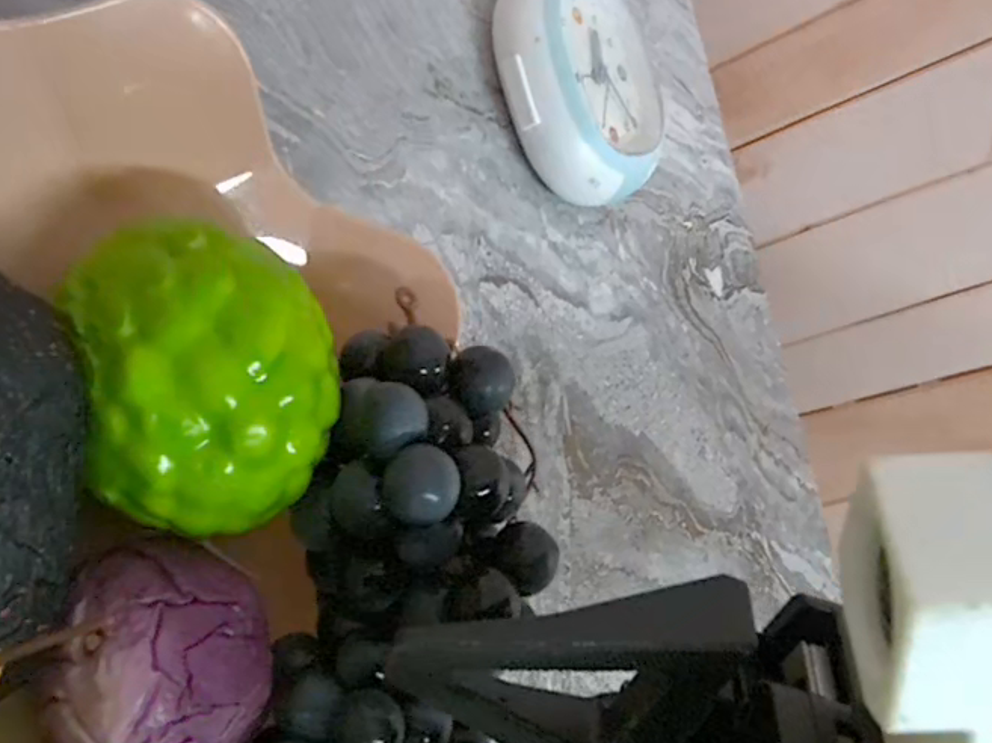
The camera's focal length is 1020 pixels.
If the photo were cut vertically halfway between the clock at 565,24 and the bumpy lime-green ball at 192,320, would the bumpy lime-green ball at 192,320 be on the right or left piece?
left
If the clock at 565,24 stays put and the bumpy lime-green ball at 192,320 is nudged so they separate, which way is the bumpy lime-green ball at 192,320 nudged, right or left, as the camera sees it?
left
